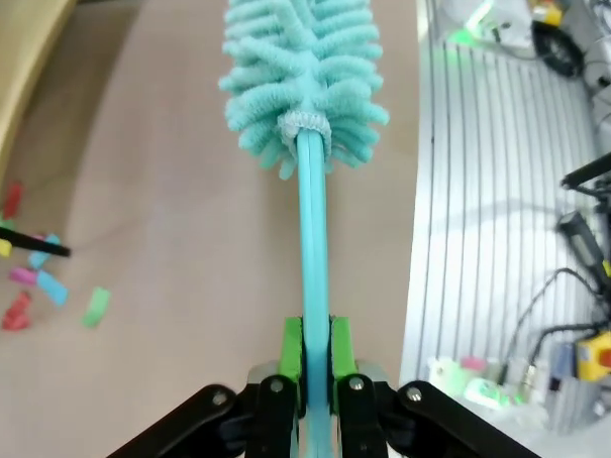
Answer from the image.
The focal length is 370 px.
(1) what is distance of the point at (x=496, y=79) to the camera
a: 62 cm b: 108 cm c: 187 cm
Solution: a
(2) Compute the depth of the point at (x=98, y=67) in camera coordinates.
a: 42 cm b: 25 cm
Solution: a
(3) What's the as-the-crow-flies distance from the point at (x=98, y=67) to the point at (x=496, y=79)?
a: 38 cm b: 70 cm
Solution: b
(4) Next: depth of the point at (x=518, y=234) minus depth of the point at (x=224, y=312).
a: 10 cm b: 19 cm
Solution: b
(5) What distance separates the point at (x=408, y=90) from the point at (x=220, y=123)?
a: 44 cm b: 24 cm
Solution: b
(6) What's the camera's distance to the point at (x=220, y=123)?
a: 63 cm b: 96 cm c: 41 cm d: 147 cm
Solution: c
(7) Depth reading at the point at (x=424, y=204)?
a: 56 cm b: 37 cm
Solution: a
